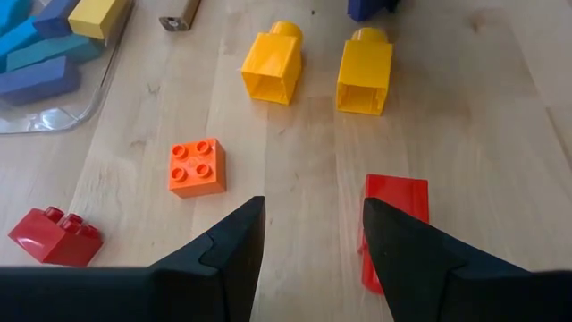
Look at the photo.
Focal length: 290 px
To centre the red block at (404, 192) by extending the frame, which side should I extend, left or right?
Right
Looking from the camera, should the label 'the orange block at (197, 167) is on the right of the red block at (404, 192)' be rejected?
Yes
